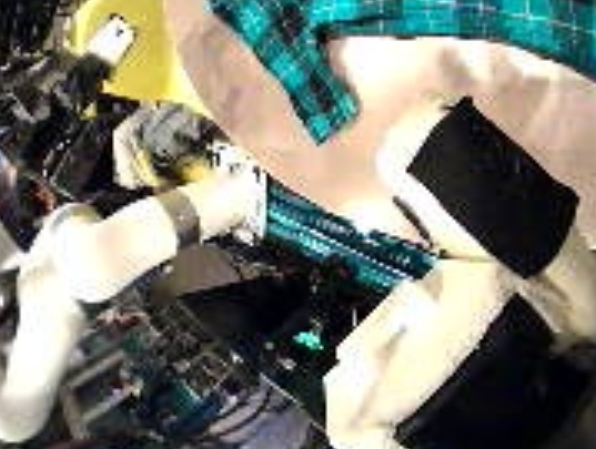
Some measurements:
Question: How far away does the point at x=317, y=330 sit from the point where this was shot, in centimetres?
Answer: About 30.7 cm.

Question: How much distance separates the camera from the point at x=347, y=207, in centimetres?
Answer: The camera is 28.0 cm from the point at x=347, y=207.

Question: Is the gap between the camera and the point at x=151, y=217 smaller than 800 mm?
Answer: yes

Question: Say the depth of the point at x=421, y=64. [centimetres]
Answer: 17.4 cm.

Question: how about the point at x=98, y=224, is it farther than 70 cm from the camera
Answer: no

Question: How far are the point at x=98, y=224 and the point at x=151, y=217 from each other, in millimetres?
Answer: 72 mm

